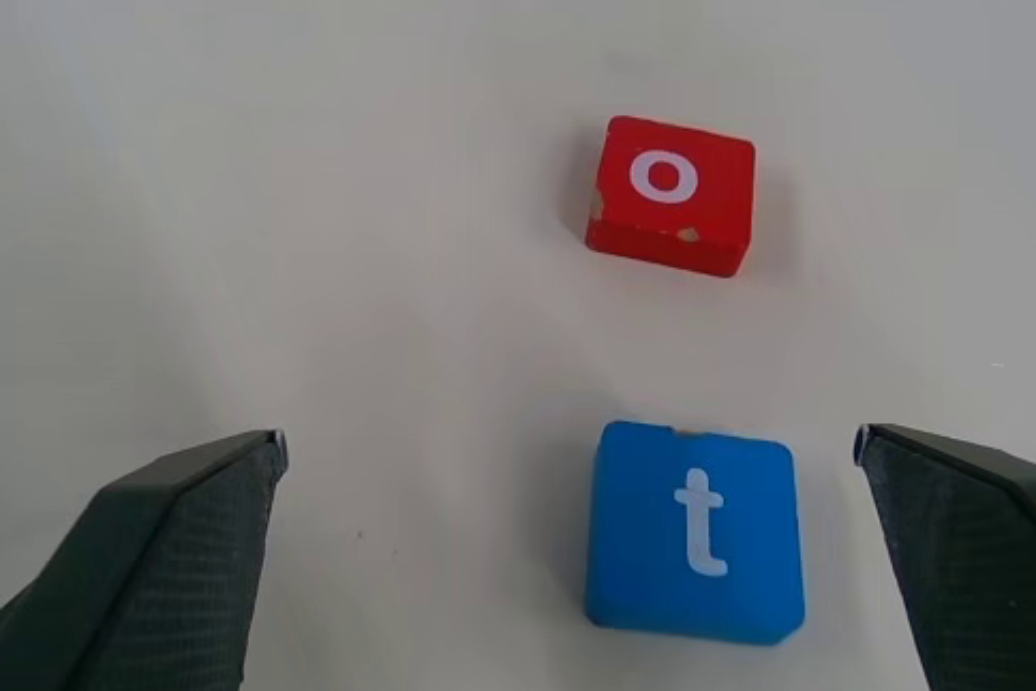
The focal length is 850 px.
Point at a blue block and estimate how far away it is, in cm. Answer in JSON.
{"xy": [696, 555], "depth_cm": 12.2}
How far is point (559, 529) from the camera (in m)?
0.134
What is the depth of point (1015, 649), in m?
0.072
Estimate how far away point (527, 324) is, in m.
0.154
